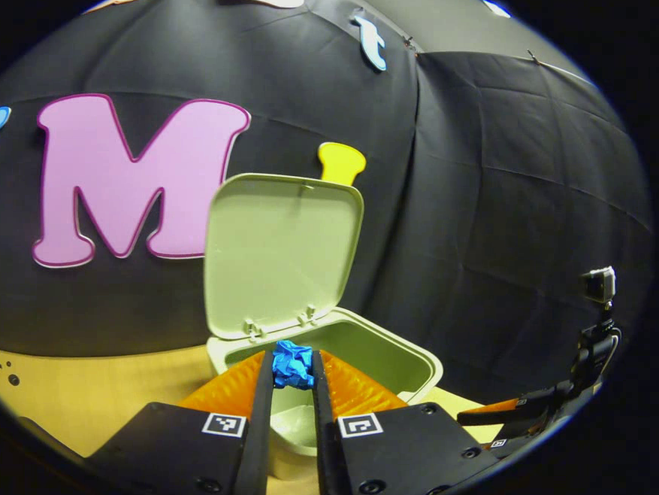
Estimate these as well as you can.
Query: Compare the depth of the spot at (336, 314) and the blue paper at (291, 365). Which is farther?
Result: The spot at (336, 314) is the more distant one.
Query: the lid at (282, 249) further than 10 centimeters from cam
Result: yes
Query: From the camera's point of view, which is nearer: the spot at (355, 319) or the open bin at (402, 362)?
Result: The open bin at (402, 362), by the look of it.
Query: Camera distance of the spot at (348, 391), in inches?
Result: Somewhere near 3.6 inches.
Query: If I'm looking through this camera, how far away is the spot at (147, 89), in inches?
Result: I'd say 8.3 inches.
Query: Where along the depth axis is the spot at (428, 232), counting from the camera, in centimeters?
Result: Its depth is about 71.6 centimeters.
